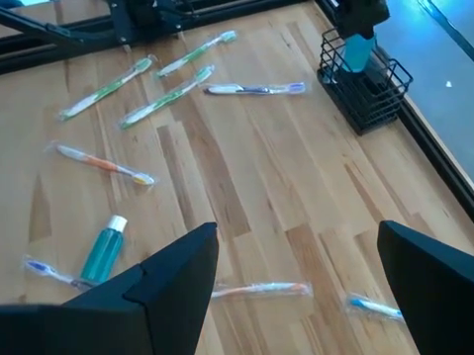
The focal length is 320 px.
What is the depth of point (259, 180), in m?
0.512
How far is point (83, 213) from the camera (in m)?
0.477
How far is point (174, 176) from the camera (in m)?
0.511
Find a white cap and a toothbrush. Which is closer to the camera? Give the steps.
White cap: at (116, 223), depth: about 45.4 cm
Toothbrush: at (132, 119), depth: about 55.5 cm
Comparison: 45.4 < 55.5
Closer to the camera: white cap
